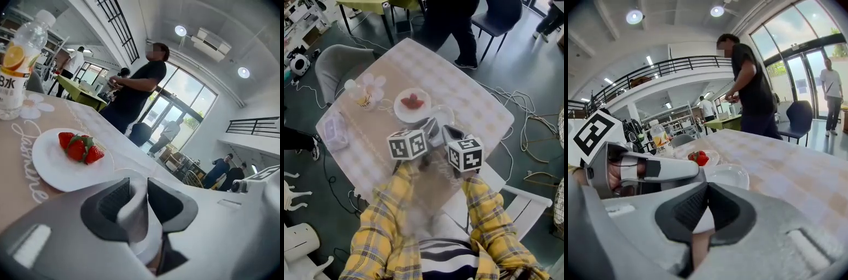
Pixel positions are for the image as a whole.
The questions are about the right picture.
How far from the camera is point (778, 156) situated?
0.166m

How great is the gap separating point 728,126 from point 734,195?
4.536ft

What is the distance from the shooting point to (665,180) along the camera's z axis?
8.6 cm

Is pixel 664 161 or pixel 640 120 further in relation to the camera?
pixel 640 120

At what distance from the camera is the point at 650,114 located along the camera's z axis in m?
3.817

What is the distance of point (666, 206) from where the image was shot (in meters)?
0.049

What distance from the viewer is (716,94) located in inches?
192.69

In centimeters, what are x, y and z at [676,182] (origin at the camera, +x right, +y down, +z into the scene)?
(-4.4, 6.0, 10.5)

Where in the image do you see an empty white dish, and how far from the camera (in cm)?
[725, 176], 16.0 cm

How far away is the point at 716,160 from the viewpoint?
23.0 cm

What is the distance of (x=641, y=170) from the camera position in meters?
0.075

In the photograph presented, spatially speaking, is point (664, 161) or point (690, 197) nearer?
point (690, 197)

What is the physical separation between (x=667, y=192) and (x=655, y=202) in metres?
0.020

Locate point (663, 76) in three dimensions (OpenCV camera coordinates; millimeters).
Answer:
(-1554, -2225, 2287)

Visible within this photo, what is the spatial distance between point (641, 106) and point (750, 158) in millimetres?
4506

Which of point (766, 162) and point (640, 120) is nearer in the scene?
point (766, 162)

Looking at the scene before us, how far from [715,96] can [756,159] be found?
5.535 meters

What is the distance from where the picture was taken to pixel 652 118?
294.7cm
